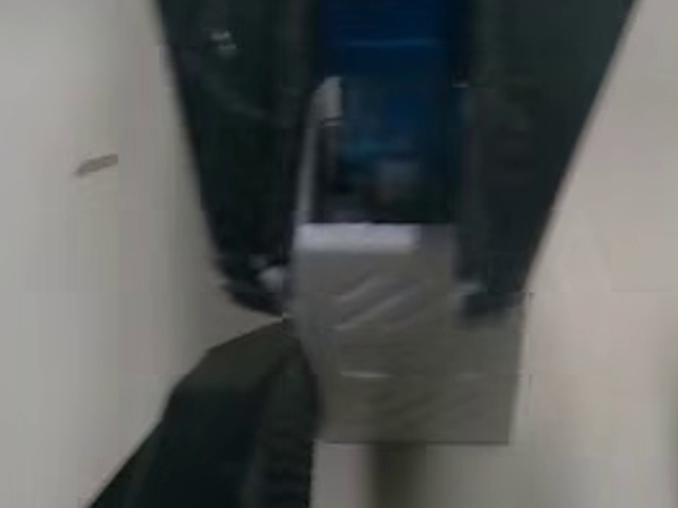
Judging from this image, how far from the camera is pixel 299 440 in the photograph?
0.297ft

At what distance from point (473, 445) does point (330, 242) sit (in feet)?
0.111

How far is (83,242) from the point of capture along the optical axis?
120mm

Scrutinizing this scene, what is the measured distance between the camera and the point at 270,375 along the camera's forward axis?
0.084 meters

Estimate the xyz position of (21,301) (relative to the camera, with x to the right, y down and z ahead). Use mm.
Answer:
(-35, 5, 117)

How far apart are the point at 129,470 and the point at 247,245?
19 millimetres

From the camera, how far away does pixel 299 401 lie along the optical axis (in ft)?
0.297

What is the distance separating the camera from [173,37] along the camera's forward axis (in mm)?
70

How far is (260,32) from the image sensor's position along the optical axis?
6.5cm

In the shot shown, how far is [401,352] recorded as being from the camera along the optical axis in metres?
0.088

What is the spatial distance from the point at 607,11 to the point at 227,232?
30 millimetres

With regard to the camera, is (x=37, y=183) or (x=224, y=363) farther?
(x=37, y=183)

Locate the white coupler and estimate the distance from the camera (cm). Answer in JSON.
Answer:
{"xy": [404, 355], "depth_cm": 8.8}

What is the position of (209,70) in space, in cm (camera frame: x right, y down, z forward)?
(-0.8, -1.2, 6.5)

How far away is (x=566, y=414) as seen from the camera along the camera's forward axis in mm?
102
